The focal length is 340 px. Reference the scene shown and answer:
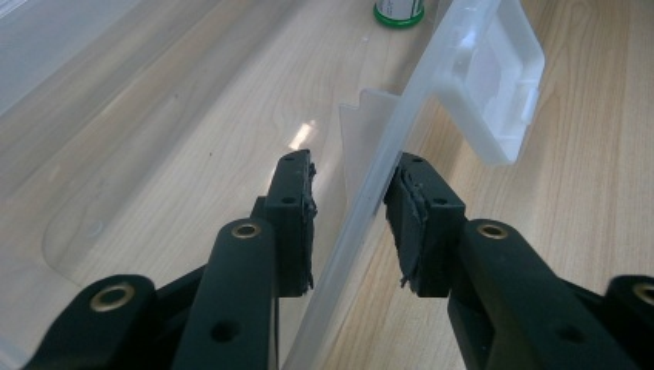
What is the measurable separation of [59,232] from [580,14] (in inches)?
15.19

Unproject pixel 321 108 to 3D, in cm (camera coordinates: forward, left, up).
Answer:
(22.4, 0.4, 5.1)

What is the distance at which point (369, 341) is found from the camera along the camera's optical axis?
0.497 ft

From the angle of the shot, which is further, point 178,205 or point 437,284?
point 178,205

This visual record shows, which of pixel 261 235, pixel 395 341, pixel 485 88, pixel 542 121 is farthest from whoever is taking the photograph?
pixel 542 121

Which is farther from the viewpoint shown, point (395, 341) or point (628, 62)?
point (628, 62)

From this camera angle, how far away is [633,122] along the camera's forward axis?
0.661 feet

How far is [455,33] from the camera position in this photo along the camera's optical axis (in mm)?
112

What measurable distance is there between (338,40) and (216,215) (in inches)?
6.34

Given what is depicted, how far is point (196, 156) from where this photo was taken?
21.1 centimetres

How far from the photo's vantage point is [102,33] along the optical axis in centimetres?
28.3

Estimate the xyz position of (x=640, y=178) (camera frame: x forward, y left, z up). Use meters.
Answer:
(0.184, -0.173, 0.004)

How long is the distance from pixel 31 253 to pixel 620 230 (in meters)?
0.316

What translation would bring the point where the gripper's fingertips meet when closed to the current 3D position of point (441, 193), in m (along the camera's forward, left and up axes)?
(-0.029, -0.019, 0.000)

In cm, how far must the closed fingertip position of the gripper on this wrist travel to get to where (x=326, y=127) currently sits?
11.2

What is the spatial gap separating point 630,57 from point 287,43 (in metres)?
0.241

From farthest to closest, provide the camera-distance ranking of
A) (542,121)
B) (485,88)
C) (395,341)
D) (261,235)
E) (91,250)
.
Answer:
(542,121) → (91,250) → (395,341) → (485,88) → (261,235)

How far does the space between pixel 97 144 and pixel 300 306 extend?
17.5cm

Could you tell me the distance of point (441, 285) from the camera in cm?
8.3

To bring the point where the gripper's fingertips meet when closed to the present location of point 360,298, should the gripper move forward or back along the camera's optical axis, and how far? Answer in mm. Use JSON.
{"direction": "forward", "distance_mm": 50}

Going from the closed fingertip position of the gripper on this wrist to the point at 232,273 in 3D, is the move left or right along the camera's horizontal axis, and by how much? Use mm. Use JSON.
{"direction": "left", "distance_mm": 28}

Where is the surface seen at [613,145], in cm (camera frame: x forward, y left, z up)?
(19.5, -16.8, 2.3)

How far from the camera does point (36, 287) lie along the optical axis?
17.5cm

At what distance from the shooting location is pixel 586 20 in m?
0.249

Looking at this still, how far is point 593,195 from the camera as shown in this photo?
0.592 ft

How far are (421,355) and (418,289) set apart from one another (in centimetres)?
8.3

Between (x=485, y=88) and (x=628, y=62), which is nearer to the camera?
(x=485, y=88)
